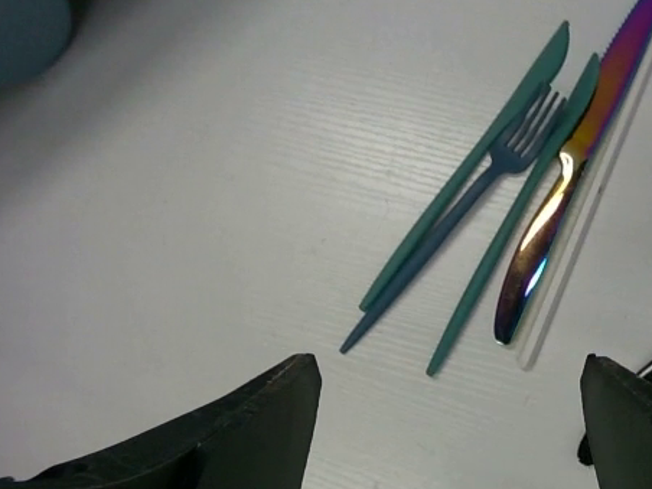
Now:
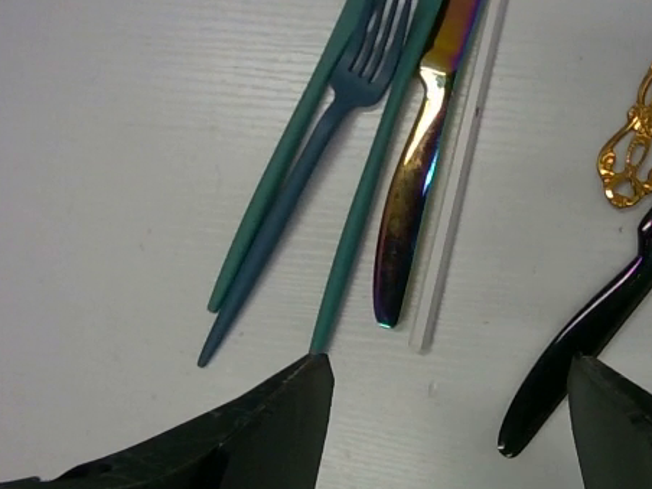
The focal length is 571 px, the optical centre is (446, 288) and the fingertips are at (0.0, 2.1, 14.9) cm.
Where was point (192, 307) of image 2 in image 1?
[347, 305]
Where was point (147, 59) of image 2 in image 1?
[349, 114]
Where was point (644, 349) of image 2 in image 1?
out of view
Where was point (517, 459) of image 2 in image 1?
[591, 468]
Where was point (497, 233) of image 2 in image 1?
[601, 285]
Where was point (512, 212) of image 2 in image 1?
[615, 270]
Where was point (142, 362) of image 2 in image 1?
[294, 342]
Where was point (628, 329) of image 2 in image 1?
out of view
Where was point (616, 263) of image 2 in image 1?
out of view
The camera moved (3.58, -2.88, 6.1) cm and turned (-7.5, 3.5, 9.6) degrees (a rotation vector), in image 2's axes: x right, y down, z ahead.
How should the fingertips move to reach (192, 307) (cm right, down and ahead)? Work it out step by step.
Match in image 1: (347, 305)
Lens distortion: small
Without the rotation = (347, 305) rotated by (7.5, -3.5, -9.6) degrees = (308, 250)
Disparity in x = 308 - 192 = 116 px
Pixels from centre = 308 - 446 = -138 px
Depth = (focal length * move right - pixels from centre * move ahead) / disparity = (571 * 3.58 - (-138) * 6.1) / 116 = (2044.18 - (-841.8)) / 116 = 2885.98 / 116 = 24.9 cm
Right of the camera = (x - centre x) * depth / focal length = (192 - 446) * 24.9 / 571 = -11.1 cm
Down from the camera = (y - centre y) * depth / focal length = (307 - 288) * 24.9 / 571 = 0.8 cm
Offset = (right, down, depth) - fingertips = (-11.1, 0.8, 24.9) - (0.0, 2.1, 14.9) = (-11.1, -1.3, 10.0) cm
Is that point where the fingertips would close? no
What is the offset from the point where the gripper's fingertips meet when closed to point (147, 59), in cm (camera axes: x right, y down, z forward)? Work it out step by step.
Match in image 1: (349, 114)
Lens distortion: small
Without the rotation = (349, 114) rotated by (7.5, -3.5, -9.6) degrees = (271, 49)
Disparity in x = 271 - 147 = 124 px
Pixels from centre = 271 - 446 = -175 px
Depth = (focal length * move right - pixels from centre * move ahead) / disparity = (571 * 3.58 - (-175) * 6.1) / 124 = (2044.18 - (-1067.5)) / 124 = 3111.68 / 124 = 25.1 cm
Right of the camera ≈ -13.3 cm
Down from the camera ≈ -10.2 cm
Offset = (right, down, depth) - fingertips = (-13.3, -10.2, 25.1) - (0.0, 2.1, 14.9) = (-13.3, -12.3, 10.2) cm
Is that point where the fingertips would close? no
